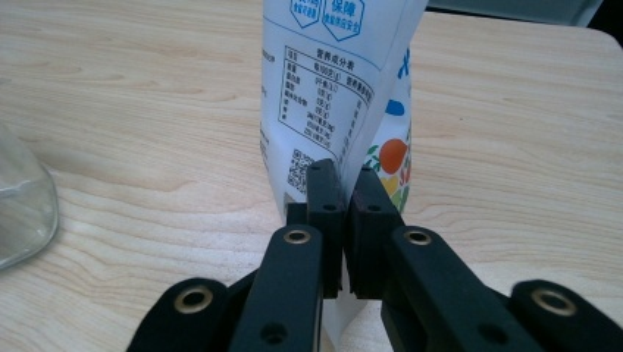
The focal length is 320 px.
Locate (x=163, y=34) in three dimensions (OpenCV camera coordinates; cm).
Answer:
(-16.6, -15.9, 35.7)

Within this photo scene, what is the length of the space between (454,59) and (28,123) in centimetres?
37.5

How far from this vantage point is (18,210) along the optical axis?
0.629 ft

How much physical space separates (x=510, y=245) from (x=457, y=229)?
2.8 cm

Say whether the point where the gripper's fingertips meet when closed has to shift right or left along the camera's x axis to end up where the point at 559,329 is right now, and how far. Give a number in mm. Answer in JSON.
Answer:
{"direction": "right", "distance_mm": 30}

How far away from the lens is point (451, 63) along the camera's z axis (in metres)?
0.30

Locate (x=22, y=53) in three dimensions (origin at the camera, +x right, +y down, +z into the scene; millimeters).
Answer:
(-301, -128, 332)

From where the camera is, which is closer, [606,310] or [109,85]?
[606,310]

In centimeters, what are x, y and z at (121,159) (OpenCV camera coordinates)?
(-13.4, -1.2, 22.4)

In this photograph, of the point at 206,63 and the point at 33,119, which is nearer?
the point at 33,119

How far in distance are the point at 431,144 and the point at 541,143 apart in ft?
0.26

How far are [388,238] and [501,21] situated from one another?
0.40 m

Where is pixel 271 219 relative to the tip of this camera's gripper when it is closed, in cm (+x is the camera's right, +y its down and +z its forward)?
(-3.2, 1.9, 7.5)

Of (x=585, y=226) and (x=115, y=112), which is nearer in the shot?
(x=585, y=226)

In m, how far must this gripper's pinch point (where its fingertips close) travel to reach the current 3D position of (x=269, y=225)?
0.08

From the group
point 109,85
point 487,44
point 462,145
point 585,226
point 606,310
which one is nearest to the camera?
point 606,310

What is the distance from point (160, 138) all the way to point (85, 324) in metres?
0.13

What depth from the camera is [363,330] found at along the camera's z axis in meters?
0.14

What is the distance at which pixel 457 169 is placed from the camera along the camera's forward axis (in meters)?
0.21

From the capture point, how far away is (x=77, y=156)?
226mm

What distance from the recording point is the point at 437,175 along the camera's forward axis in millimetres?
209

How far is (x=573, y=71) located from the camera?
0.29 meters

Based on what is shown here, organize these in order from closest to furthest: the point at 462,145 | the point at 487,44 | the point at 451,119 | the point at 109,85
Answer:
1. the point at 462,145
2. the point at 451,119
3. the point at 109,85
4. the point at 487,44

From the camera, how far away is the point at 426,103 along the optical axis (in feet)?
0.86

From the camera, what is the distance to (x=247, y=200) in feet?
0.65

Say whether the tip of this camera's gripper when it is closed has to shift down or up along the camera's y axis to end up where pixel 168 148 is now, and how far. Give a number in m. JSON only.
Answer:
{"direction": "up", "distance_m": 0.026}

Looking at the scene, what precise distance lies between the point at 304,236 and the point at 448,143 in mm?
190
